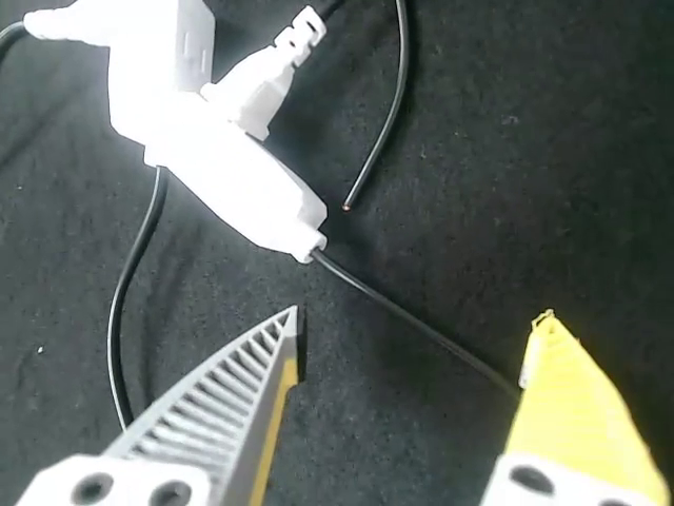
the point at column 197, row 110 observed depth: 13.1 centimetres.
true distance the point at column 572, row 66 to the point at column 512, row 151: 2.6 centimetres.
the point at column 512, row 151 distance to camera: 13.0 centimetres.
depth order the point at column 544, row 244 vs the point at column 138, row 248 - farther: The point at column 138, row 248.
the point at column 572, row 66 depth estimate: 12.7 centimetres.
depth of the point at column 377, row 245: 14.0 centimetres.
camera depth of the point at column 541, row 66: 12.9 centimetres.
